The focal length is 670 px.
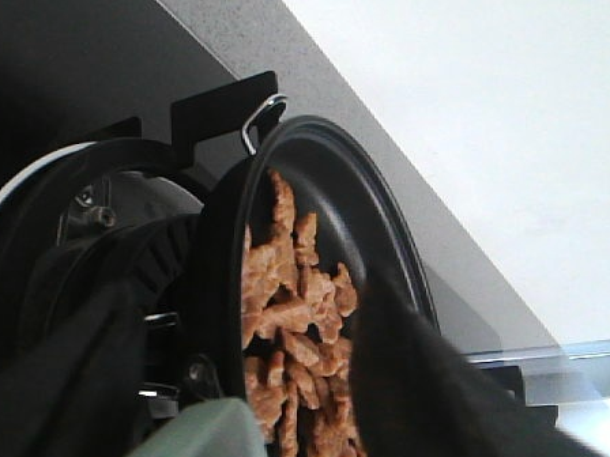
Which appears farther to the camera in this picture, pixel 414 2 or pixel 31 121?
pixel 414 2

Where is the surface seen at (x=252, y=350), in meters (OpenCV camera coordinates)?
(-0.015, 0.035, 0.195)

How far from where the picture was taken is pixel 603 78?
0.523 m

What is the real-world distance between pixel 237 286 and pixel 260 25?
0.927 feet

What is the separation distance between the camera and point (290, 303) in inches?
8.32

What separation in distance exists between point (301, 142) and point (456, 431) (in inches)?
6.42

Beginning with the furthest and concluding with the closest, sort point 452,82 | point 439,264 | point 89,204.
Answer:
point 439,264
point 452,82
point 89,204

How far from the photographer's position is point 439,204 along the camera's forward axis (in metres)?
0.699

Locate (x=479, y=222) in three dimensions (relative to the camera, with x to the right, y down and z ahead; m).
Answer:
(0.195, -0.008, 0.763)

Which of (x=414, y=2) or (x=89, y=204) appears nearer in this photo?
(x=89, y=204)

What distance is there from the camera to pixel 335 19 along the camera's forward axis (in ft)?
1.516

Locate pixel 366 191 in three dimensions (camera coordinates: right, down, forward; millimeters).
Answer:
(25, -15, 275)

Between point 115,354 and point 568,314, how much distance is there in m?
1.039

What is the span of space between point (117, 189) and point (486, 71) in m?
0.362

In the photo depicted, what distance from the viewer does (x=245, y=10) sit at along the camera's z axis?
393 mm

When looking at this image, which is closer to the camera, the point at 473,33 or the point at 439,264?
the point at 473,33

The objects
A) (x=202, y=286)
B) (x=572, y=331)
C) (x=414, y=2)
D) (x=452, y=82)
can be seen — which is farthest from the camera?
(x=572, y=331)

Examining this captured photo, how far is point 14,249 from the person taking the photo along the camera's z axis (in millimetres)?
178

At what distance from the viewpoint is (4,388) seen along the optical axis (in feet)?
0.268

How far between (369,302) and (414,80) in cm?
43.5

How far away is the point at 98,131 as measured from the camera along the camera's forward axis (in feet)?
0.846

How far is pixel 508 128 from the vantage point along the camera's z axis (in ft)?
1.925

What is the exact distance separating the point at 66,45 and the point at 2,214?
0.095 metres
